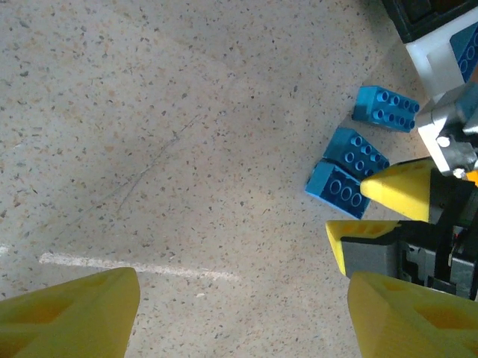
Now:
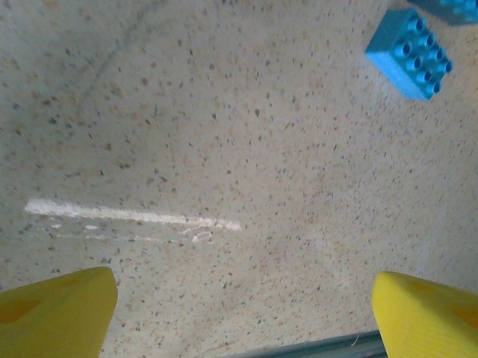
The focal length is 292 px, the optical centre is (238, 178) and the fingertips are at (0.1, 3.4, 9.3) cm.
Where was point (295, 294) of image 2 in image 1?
[276, 344]
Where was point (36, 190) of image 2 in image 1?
[85, 261]
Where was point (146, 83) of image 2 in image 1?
[164, 189]
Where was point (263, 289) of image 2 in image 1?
[248, 339]
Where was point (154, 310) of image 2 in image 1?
[159, 356]
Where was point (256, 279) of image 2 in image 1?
[242, 330]
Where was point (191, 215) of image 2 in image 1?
[191, 280]
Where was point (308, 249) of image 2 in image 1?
[285, 305]
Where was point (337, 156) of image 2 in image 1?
[306, 230]
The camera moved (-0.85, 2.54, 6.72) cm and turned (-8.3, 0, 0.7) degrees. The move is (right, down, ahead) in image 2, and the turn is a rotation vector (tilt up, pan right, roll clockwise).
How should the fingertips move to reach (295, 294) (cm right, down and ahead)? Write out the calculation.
In image 1: (276, 344)
Lens distortion: small
Without the rotation = (276, 344) rotated by (8.3, 0, -0.7) degrees = (275, 292)
Disparity in x = 275 - 295 = -20 px
Pixels from centre = 275 - 238 = 37 px
Depth = (focal length * move right - pixels from centre * move ahead) / disparity = (292 * (-0.85) - 37 * 6.72) / (-20) = (-248.2 - 248.64) / (-20) = -496.84 / (-20) = 24.8 cm
Right of the camera = (x - centre x) * depth / focal length = (295 - 238) * 24.8 / 292 = 4.8 cm
Down from the camera = (y - centre y) * depth / focal length = (294 - 178) * 24.8 / 292 = 9.9 cm
Offset = (right, down, depth) - fingertips = (4.8, 9.9, 24.8) - (0.1, 3.4, 9.3) = (4.7, 6.5, 15.5) cm
Between the fingers? no
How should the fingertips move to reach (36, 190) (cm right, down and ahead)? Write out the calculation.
In image 1: (85, 261)
Lens distortion: small
Without the rotation = (85, 261) rotated by (8.3, 0, -0.7) degrees = (90, 219)
Disparity in x = 90 - 36 = 54 px
Pixels from centre = 90 - 238 = -148 px
Depth = (focal length * move right - pixels from centre * move ahead) / disparity = (292 * (-0.85) - (-148) * 6.72) / 54 = (-248.2 - (-994.56)) / 54 = 746.36 / 54 = 13.8 cm
Right of the camera ~ -9.7 cm
Down from the camera ~ 0.6 cm
Offset = (right, down, depth) - fingertips = (-9.7, 0.6, 13.8) - (0.1, 3.4, 9.3) = (-9.8, -2.8, 4.5) cm
Between the fingers? no
